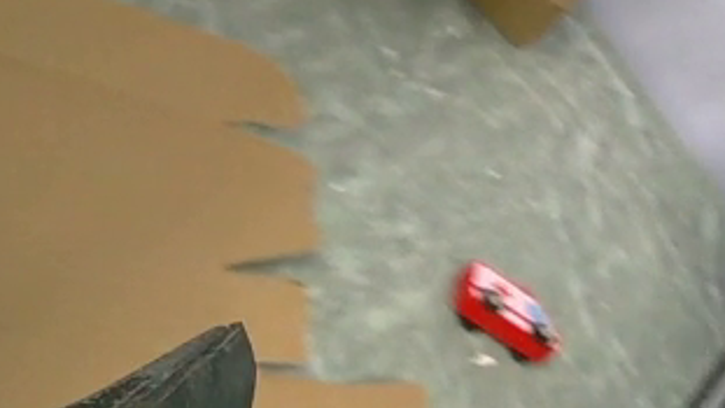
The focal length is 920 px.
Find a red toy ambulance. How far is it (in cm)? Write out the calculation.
Location: (495, 306)
Edges: (458, 285), (559, 348)
Size in pixels = √((559 - 458)² + (348 - 285)²) = 119 px
Physical size ≈ 7.4 cm
Distance from the camera = focal length · physical size / size in pixels = 920 · 7.4 / 119 = 57.2 cm
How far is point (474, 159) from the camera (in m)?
0.63
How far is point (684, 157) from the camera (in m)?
0.82
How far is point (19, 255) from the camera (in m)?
0.39
